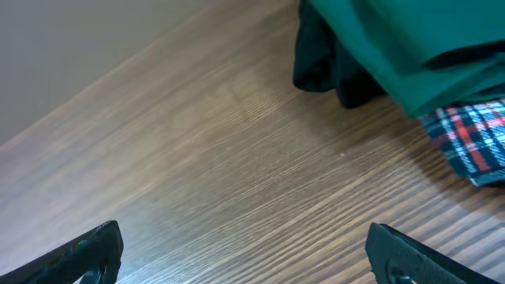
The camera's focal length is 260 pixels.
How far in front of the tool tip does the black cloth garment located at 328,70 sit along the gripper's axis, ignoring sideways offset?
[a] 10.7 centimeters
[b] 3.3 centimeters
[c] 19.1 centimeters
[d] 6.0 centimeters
[c]

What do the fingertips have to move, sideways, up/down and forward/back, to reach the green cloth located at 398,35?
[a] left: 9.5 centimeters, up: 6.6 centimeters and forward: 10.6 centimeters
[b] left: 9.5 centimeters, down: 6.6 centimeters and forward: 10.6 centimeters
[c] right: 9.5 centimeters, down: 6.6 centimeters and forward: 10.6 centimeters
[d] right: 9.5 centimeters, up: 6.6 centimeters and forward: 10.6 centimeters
[d]

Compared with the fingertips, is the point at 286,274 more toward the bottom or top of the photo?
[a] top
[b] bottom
[b]

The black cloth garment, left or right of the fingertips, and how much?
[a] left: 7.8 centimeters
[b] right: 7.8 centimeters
[b]

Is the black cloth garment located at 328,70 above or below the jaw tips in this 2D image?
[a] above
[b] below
[a]

